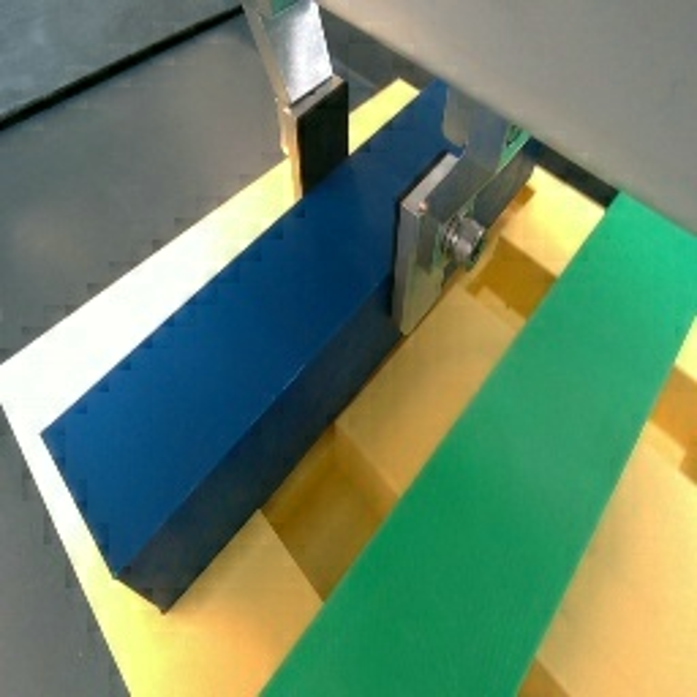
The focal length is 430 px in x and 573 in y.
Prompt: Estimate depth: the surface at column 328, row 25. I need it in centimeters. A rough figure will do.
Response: about 38 centimetres

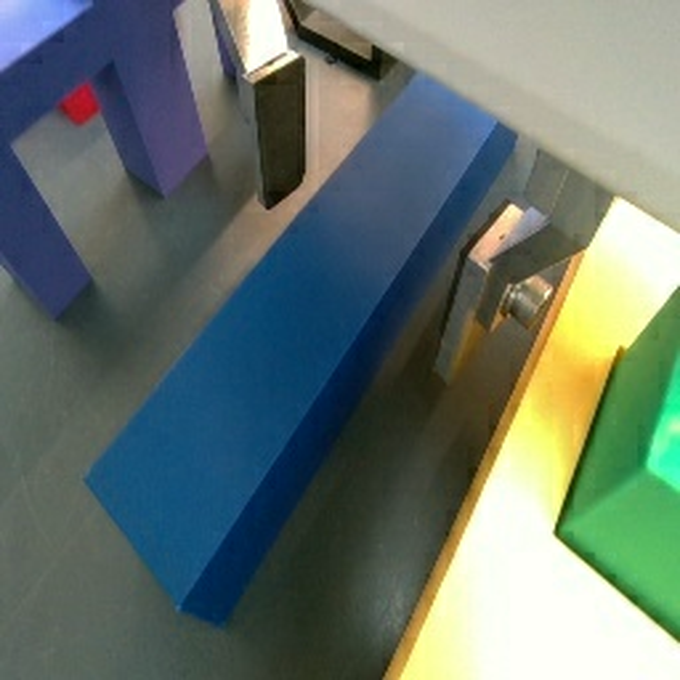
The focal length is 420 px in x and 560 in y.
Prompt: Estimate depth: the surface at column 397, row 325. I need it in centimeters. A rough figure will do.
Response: about 15 centimetres

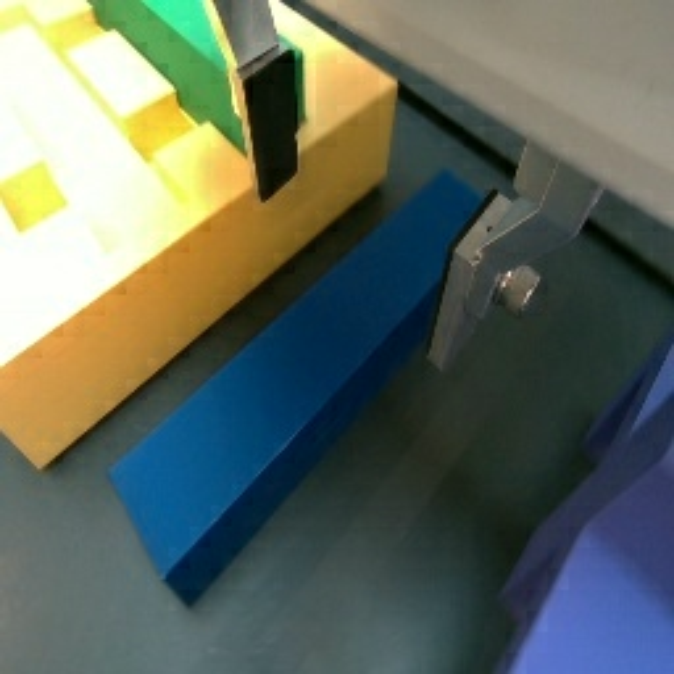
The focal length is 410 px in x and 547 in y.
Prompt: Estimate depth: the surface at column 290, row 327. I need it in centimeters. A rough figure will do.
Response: about 17 centimetres

